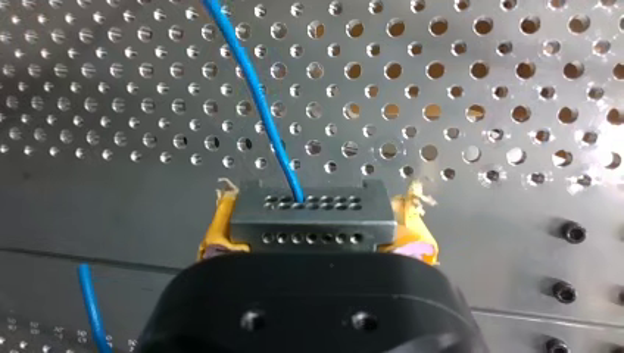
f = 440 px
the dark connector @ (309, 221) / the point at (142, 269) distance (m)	0.202
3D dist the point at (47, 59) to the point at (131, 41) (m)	0.061
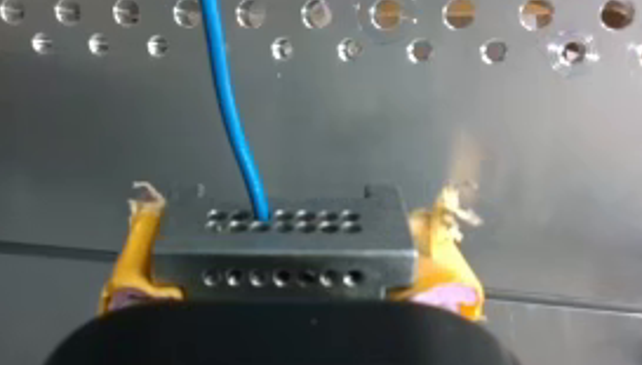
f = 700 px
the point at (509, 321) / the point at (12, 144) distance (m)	0.170
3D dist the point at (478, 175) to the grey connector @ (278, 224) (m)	0.101
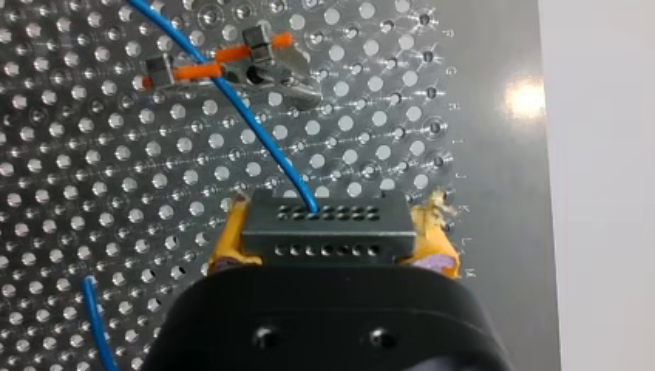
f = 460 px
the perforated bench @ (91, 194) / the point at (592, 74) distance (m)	0.308
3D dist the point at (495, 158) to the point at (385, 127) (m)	0.066
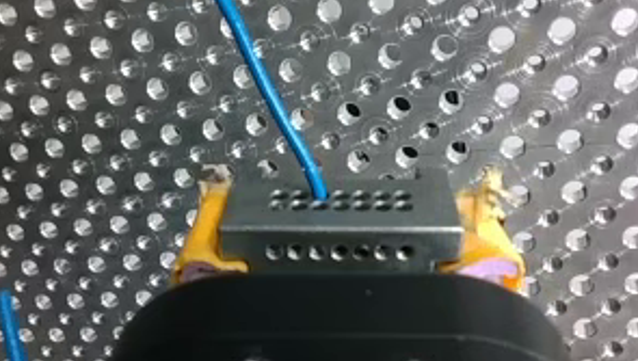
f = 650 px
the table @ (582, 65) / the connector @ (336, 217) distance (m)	0.145
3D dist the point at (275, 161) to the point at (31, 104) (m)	0.115
